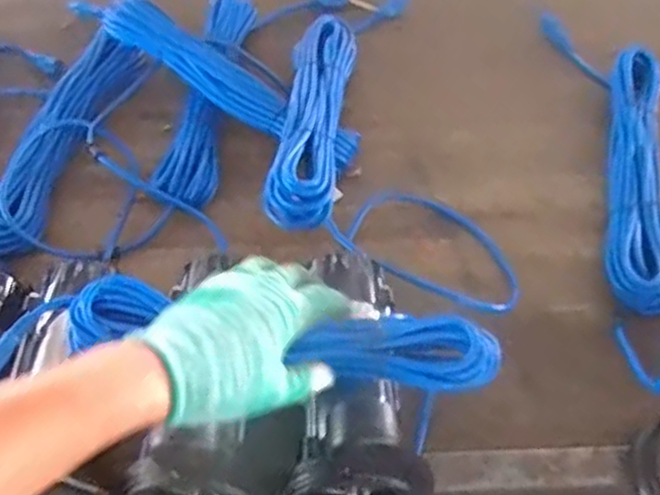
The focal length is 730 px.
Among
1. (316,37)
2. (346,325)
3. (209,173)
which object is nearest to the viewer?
(346,325)

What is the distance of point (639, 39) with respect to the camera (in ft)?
3.186

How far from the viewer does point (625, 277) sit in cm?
72.7

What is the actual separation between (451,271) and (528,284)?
0.086 m

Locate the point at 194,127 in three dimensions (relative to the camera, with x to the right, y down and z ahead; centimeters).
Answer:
(-15.1, -13.3, 81.2)

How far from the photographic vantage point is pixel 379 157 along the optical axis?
34.02 inches

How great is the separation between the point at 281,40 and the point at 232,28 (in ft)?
0.335

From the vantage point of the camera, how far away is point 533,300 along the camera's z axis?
0.759 m

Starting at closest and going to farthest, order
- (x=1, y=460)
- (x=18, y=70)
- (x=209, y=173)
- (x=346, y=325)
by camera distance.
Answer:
(x=1, y=460) < (x=346, y=325) < (x=209, y=173) < (x=18, y=70)

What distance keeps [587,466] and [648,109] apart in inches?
16.48

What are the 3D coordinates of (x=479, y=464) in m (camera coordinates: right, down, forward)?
(0.136, 0.197, 0.657)

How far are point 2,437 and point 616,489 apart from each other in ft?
1.706

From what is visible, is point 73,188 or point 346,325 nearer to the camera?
point 346,325

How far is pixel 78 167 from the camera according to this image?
2.826ft

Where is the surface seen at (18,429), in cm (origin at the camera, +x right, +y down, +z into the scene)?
(-16.6, 9.7, 38.4)

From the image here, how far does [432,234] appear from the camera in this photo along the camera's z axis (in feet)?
2.651

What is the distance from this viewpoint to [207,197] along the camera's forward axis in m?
0.814

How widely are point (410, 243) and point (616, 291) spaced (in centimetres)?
21.8

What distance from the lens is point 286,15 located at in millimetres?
1030

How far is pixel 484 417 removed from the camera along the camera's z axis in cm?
68.5

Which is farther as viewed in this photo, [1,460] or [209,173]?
[209,173]

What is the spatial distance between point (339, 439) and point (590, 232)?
413 mm

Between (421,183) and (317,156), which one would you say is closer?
(317,156)
